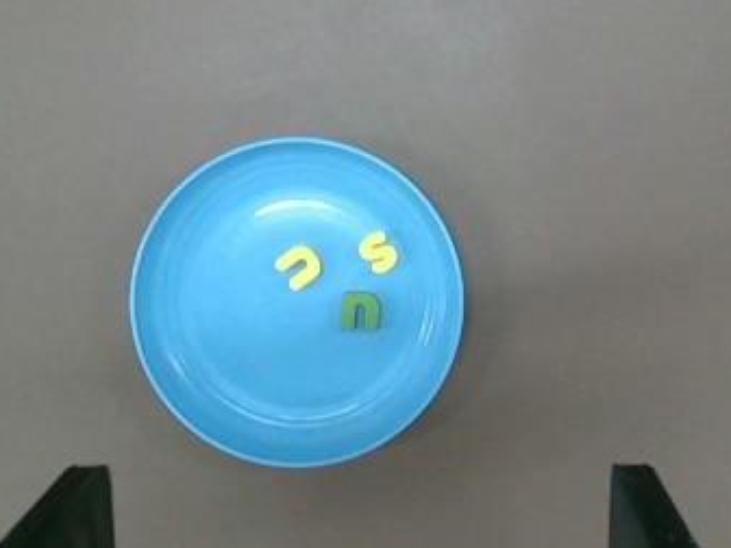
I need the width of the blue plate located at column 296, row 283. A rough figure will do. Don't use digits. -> twenty centimetres
